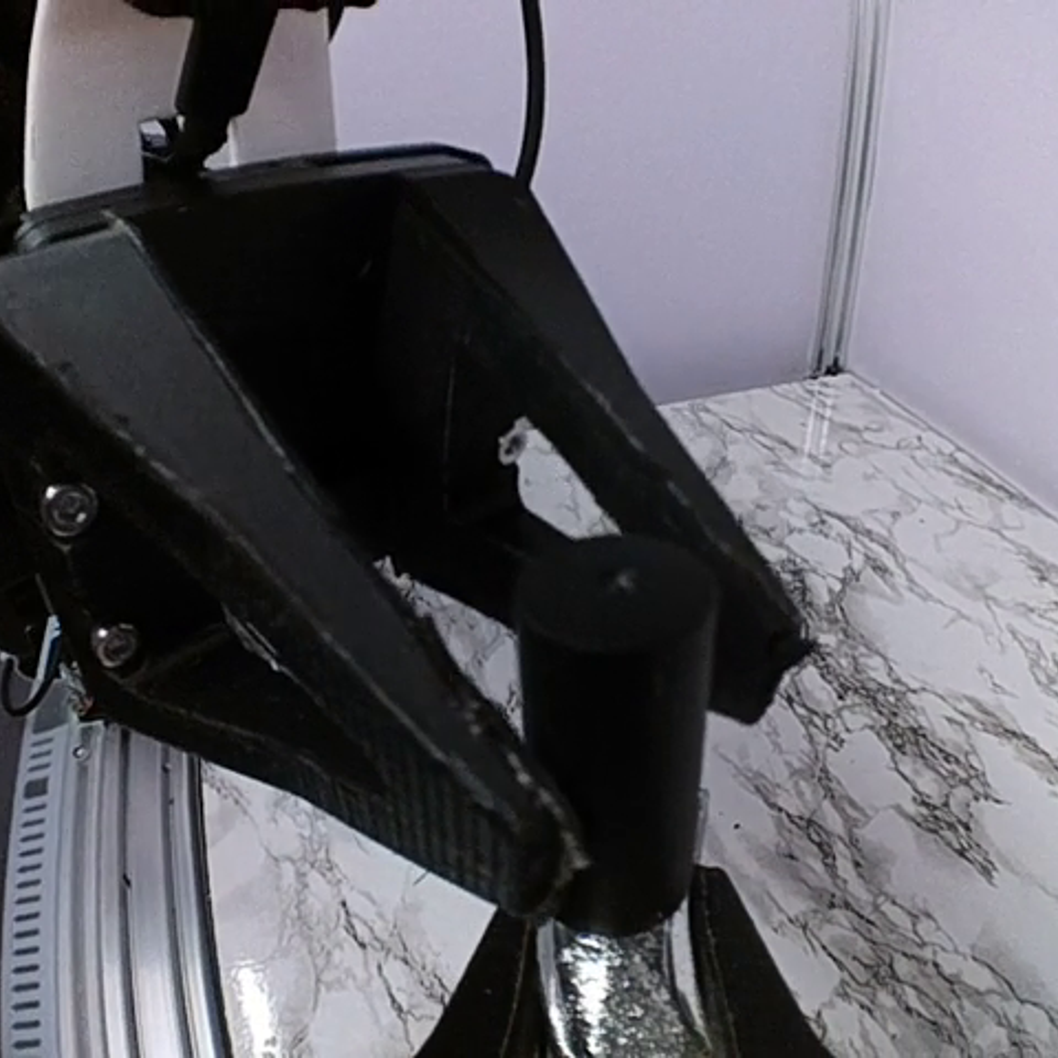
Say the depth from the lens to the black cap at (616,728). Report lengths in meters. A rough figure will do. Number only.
0.05
